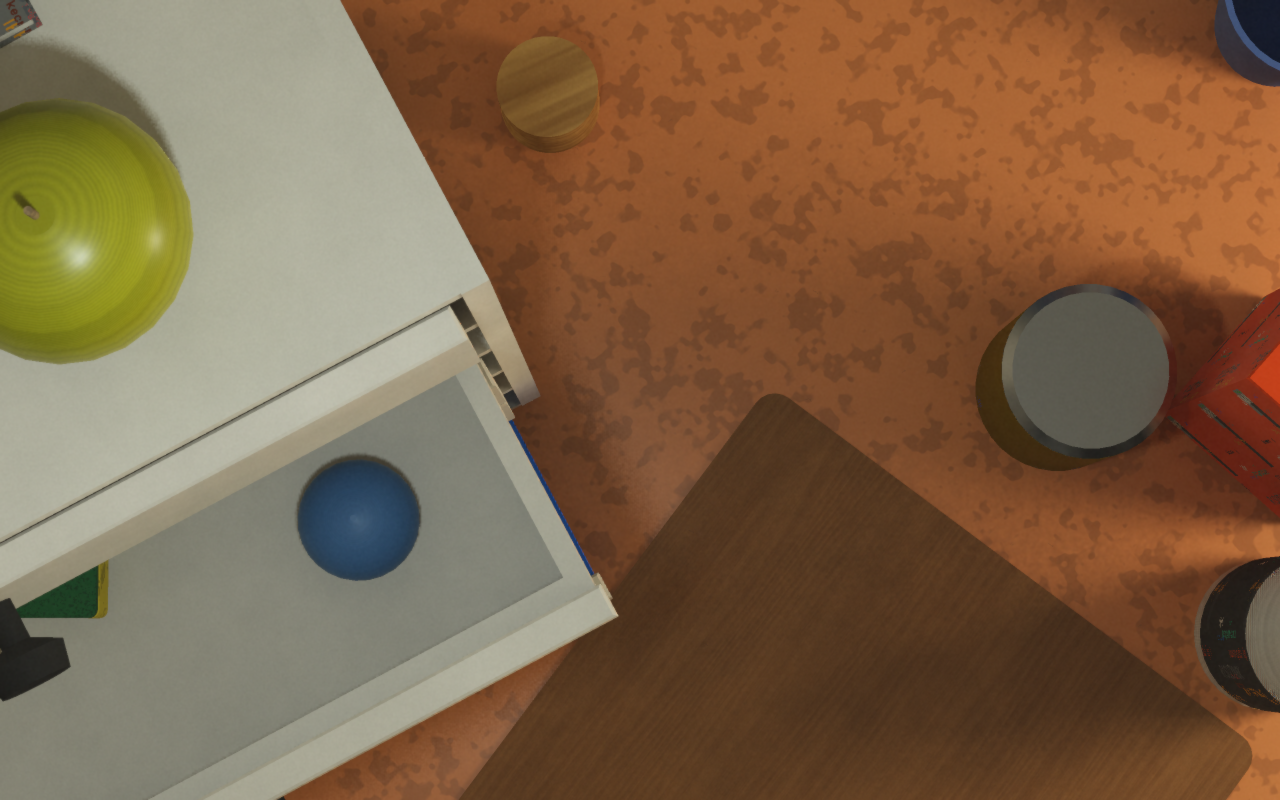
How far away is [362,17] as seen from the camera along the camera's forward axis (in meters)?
1.406

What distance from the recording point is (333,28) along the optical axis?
929mm

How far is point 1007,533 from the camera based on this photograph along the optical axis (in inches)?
54.65

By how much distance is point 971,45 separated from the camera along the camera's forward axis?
1.405 m

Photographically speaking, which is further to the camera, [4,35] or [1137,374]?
[1137,374]

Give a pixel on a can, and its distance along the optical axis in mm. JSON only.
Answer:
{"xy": [1076, 378], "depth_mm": 1283}

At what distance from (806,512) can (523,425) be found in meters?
0.135

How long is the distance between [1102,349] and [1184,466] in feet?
0.426

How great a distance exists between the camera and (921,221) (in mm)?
1399

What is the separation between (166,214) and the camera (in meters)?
0.872

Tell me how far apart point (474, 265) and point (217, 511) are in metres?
0.219

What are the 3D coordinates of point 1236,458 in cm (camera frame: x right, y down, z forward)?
(26.3, 2.6, 134.7)

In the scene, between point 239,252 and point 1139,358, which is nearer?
point 239,252

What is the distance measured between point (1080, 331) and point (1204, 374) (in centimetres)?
9.7

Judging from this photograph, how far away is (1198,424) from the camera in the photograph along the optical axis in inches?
53.03

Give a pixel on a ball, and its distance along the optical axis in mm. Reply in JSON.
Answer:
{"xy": [358, 520], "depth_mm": 1056}

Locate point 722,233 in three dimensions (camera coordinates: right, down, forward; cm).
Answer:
(3.8, -7.6, 139.8)

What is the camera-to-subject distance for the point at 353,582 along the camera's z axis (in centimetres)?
109.7

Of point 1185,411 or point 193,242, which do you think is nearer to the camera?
point 193,242
